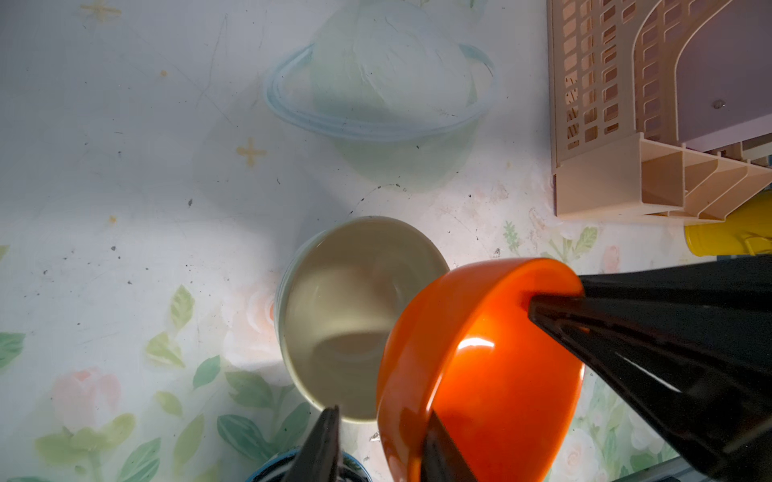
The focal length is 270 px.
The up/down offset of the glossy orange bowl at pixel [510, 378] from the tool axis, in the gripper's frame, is 1 in down.
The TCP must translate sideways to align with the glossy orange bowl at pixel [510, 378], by 3 in to the right.
